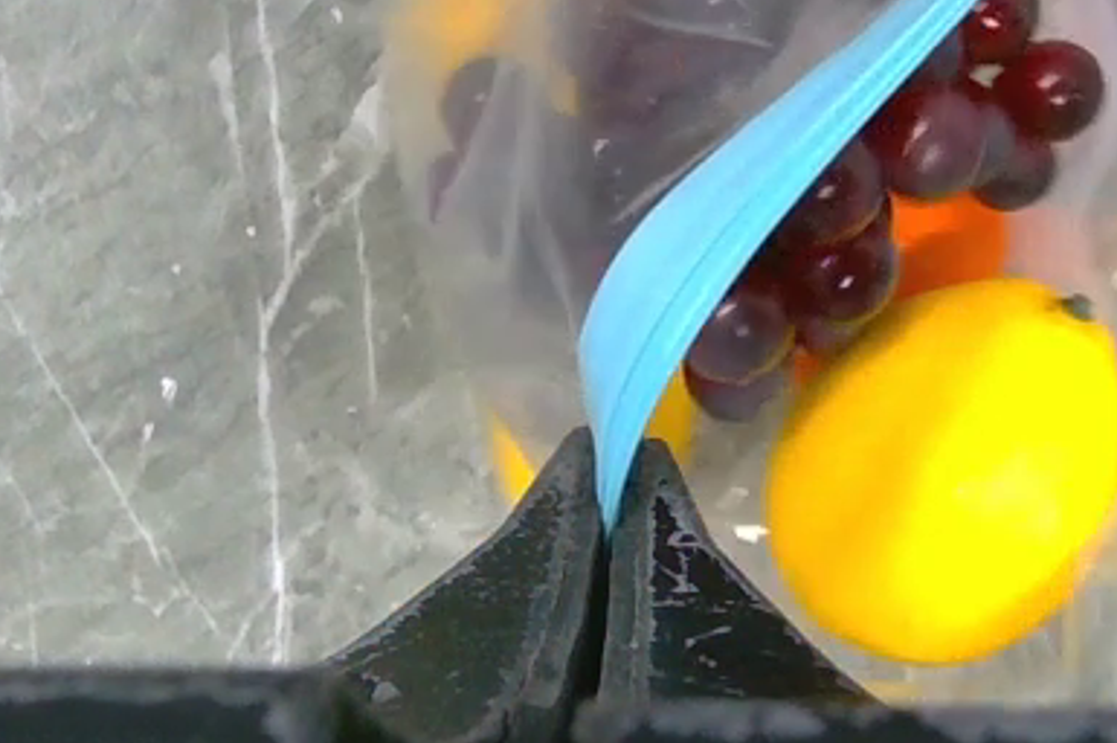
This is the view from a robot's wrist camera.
To tow the lemon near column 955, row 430 further from the centre of the photo, which side of it should the rope be tied to, right or left?
Answer:
Right
Suppose the picture is rotated 270 degrees clockwise. Is the lemon then in the top or bottom half?
Answer:
Top
